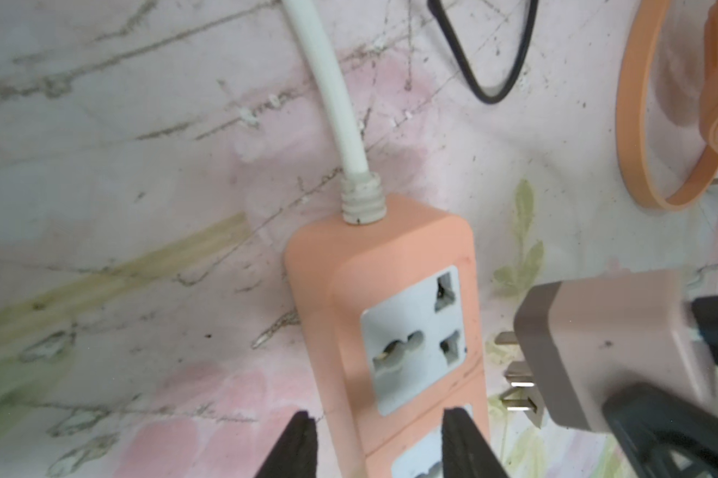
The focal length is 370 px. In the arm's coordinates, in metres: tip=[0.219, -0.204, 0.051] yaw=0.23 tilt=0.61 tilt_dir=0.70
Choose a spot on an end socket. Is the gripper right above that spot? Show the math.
End socket: at (413, 340)
Where the gripper would land: (365, 413)
Gap right in the image ≈ 0.018 m
Gap up in the image ≈ 0.014 m
Image right, in the arm's axes = (cos(yaw), sin(yaw)) = (cos(0.23), sin(0.23)) = (0.974, 0.228)
Image up, in the arm's axes = (-sin(yaw), cos(yaw)) = (-0.228, 0.974)
Move = gap right * image right + gap up * image up = 0.018 * (0.974, 0.228) + 0.014 * (-0.228, 0.974) = (0.014, 0.018) m
Target = tip + move = (0.219, -0.204) + (0.014, 0.018) = (0.233, -0.186) m
Distance to move = sqrt(0.014^2 + 0.018^2) = 0.023 m
Lined up (within 0.02 m)? 0.023 >= 0.02, so no
